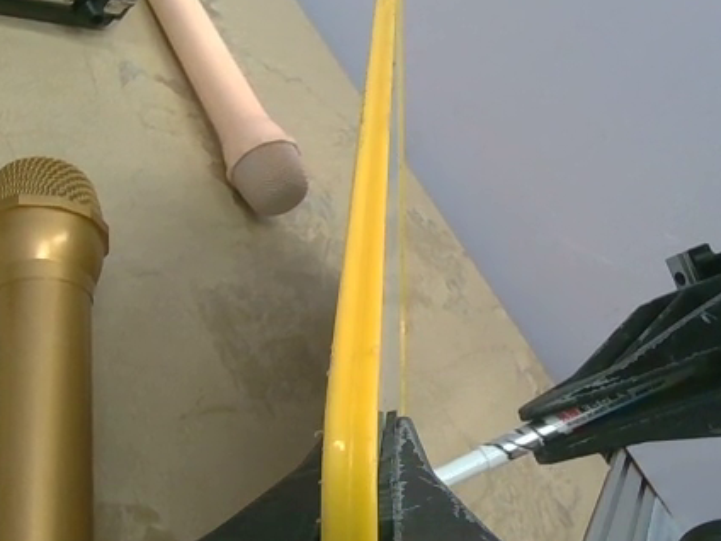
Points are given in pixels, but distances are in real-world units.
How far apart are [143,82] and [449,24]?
1.241 feet

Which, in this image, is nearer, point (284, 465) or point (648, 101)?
point (284, 465)

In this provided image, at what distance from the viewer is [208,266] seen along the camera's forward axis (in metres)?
0.38

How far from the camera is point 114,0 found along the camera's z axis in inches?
16.12

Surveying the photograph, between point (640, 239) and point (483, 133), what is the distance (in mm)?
195

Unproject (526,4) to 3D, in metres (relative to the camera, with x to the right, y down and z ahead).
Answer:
(0.165, -0.263, 0.668)

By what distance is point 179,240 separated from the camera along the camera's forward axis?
378 mm

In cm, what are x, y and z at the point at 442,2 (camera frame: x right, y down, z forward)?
(8.7, -27.8, 70.8)

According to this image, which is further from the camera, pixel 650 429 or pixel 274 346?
pixel 274 346

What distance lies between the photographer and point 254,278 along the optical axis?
40.6 cm

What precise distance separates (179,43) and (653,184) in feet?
1.46

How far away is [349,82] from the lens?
2.382ft

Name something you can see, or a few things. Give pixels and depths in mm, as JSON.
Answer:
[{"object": "pink rod", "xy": [223, 67], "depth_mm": 462}, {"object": "gold microphone", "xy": [39, 339], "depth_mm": 244}]

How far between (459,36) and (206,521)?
575 millimetres

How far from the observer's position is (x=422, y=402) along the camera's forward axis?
46.3 centimetres

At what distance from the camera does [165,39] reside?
1.611 ft

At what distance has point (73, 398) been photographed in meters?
0.24

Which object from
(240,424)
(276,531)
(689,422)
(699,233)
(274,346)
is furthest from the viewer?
(699,233)
